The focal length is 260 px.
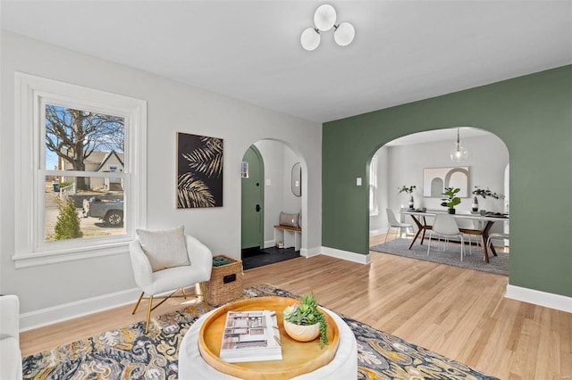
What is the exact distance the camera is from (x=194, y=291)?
329cm

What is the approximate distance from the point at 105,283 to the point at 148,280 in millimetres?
830

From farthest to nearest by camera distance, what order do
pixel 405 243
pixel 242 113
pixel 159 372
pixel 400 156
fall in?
1. pixel 400 156
2. pixel 405 243
3. pixel 242 113
4. pixel 159 372

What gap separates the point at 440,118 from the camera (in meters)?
3.68

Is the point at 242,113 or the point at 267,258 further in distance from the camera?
the point at 267,258

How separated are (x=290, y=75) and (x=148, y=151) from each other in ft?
6.06

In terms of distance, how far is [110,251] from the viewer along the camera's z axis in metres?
2.76

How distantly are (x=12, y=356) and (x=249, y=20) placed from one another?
2528mm

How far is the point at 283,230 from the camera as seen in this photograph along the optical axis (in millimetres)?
5664

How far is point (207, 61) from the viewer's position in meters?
2.75

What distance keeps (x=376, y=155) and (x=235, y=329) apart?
23.6ft

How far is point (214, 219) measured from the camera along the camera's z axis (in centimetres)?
359

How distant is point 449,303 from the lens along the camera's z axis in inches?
116

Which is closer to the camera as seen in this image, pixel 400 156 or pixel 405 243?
pixel 405 243

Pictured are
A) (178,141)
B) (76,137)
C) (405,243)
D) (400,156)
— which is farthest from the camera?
(400,156)

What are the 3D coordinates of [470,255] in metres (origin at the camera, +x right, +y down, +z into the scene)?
(3.63, 1.29, 5.16)

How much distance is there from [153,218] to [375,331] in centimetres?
262

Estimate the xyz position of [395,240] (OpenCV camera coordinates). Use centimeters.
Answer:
(276, 127, 661)

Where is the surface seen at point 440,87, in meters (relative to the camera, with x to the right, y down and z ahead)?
(2.00, -1.33, 3.40)

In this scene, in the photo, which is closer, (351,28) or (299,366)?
(299,366)

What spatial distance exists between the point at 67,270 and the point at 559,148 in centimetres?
518

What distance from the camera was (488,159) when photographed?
20.8 feet

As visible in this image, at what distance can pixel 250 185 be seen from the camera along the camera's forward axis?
17.5 ft
